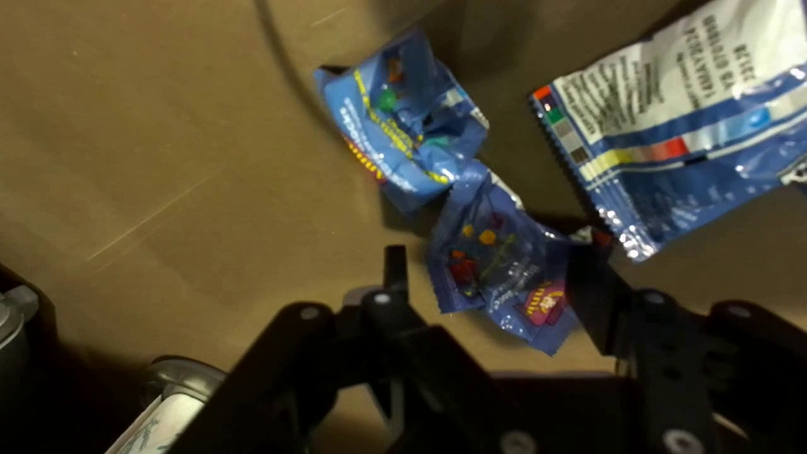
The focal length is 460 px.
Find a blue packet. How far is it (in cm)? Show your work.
Position in the image: (407, 115)
Opposite edges: (364, 61), (453, 181)
Size in pixels = √((453 - 364)² + (181 - 61)²) = 149 px
Physical size ≈ 5.3 cm
Depth = focal length × physical size / size in pixels = 460 × 5.3 / 149 = 16.4 cm
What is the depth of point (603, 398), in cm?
9.0
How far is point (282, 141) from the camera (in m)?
0.209
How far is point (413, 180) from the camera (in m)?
0.172
